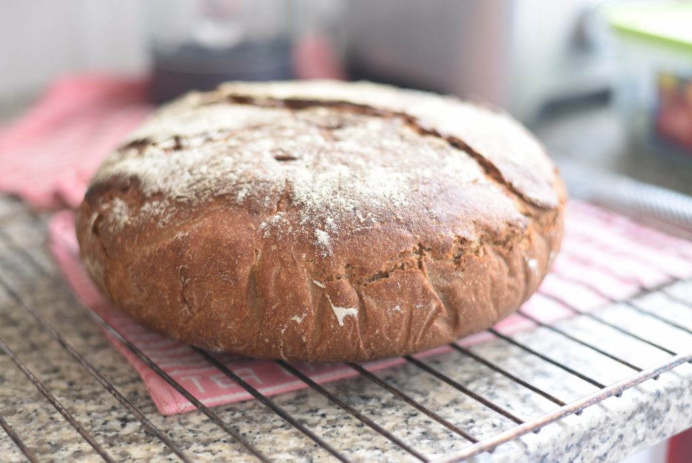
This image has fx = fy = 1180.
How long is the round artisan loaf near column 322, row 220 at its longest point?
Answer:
Around 235 millimeters
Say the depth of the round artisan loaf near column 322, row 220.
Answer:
Around 557 millimeters
